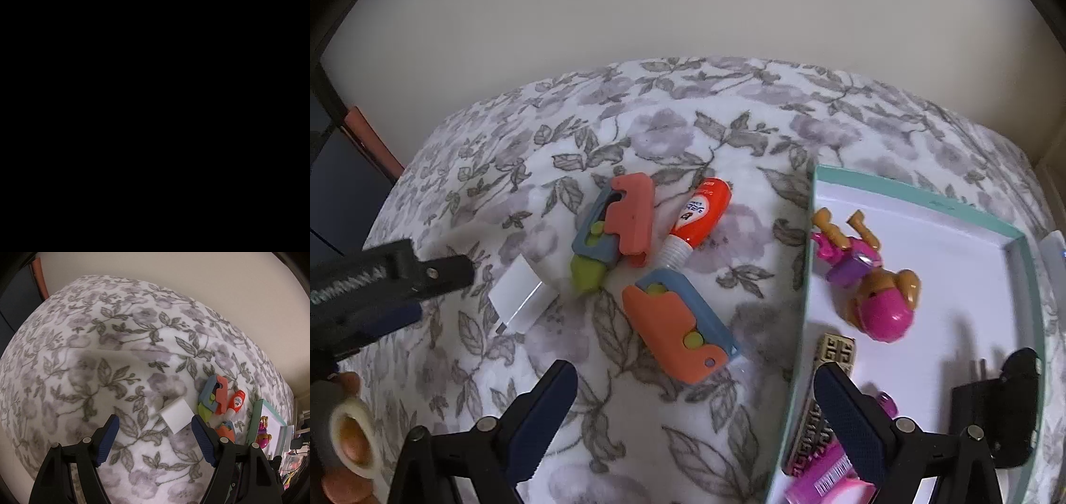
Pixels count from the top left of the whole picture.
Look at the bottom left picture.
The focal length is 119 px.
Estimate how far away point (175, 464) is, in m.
0.16
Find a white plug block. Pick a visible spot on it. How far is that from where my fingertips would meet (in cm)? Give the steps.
Where the fingertips would meet: at (154, 416), depth ≈ 13.1 cm
White plug block: at (177, 414), depth ≈ 16.4 cm
Forward = object depth − fingertip depth = 16.4 − 13.1 = 3.3 cm
Right of the fingertips ≈ 3.3 cm
Down from the fingertips ≈ 0.8 cm
Distance = √(forward² + right² + down²) = √(3.3² + 3.3² + 0.8²) = 4.7 cm
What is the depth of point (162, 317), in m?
0.26
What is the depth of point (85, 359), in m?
0.19
